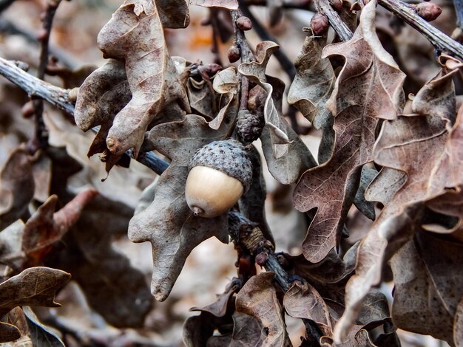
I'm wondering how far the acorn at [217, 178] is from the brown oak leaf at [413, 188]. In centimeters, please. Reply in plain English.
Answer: 5.0 cm or so.
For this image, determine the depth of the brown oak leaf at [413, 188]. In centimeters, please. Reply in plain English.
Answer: I'd say 22.2 cm.
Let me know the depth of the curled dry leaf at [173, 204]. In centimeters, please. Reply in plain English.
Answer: Somewhere near 25.0 cm.
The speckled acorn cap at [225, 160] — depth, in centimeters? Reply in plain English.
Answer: Depth: 24.2 cm.
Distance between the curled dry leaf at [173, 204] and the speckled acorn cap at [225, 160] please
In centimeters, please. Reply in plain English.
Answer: About 2.0 cm apart.
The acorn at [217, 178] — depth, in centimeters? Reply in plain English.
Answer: Close to 24.0 cm.
